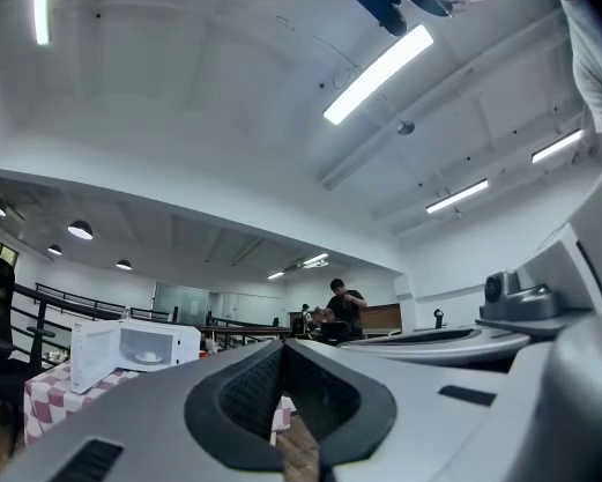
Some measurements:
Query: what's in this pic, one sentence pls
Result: A wide-angle view from a gripper camera in a large white room, with an open white microwave on a checkered cloth to the left and a person in dark clothes in the background.
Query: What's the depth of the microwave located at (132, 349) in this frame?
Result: 0.55 m
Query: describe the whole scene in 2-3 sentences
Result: Grey and black gripper parts fill the lower part of the frame, in a big indoor space with white walls and bright tube lights on the ceiling. On the left, a white microwave with its door open sits on a pink and white checkered cloth, next to a black chair. A person in dark clothing is further back near the middle, with railings and hanging lamps behind on the left.
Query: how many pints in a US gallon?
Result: 8 pints
